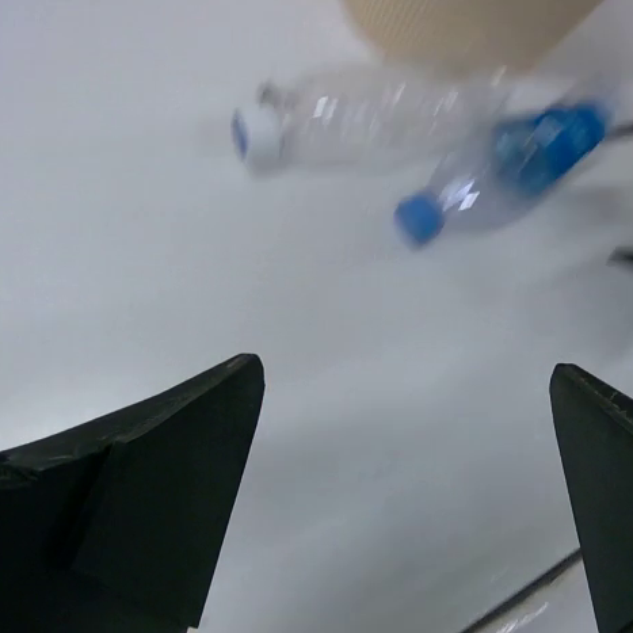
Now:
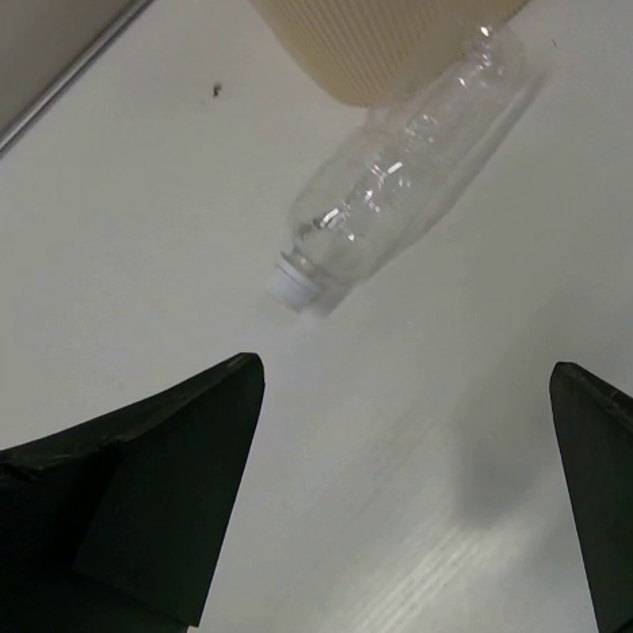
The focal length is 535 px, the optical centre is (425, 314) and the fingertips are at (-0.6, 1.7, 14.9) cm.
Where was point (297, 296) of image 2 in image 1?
[262, 148]
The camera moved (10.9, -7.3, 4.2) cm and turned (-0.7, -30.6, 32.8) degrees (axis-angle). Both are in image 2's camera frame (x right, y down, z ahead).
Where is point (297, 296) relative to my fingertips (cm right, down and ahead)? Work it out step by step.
Match in image 1: (262, 148)
Lens distortion: small
Without the rotation = (262, 148) rotated by (0.7, 30.6, -32.8) degrees = (476, 181)
Disparity in x = 476 - 297 = 179 px
Pixels from centre = 476 - 425 = 51 px
Depth = (focal length * move right - pixels from centre * move ahead) / disparity = (535 * 10.9 - 51 * 4.2) / 179 = (5831.5 - 214.2) / 179 = 5617.3 / 179 = 31.4 cm
Right of the camera = (x - centre x) * depth / focal length = (297 - 425) * 31.4 / 535 = -7.5 cm
Down from the camera = (y - centre y) * depth / focal length = (296 - 314) * 31.4 / 535 = -1.1 cm
Offset = (right, down, depth) - fingertips = (-7.5, -1.1, 31.4) - (-0.6, 1.7, 14.9) = (-6.9, -2.8, 16.5) cm
Would the fingertips close on that exact spot? no
